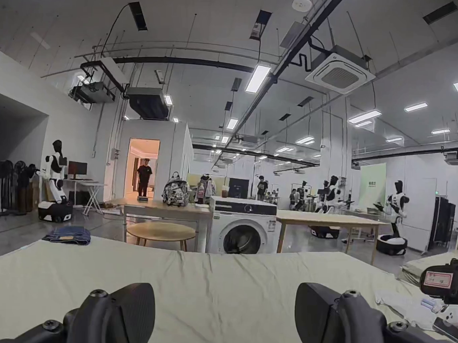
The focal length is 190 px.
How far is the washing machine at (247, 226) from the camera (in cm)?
175.8
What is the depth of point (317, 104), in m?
7.015
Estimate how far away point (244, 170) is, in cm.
844.2
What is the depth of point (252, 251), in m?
1.747
